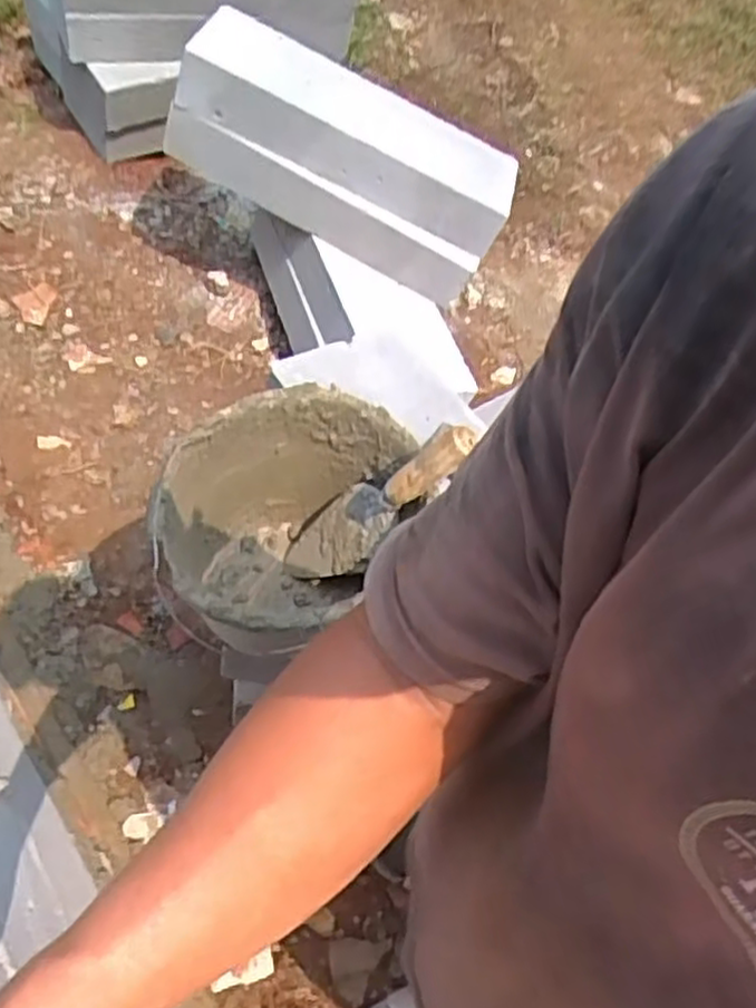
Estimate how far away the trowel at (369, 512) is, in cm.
84.7
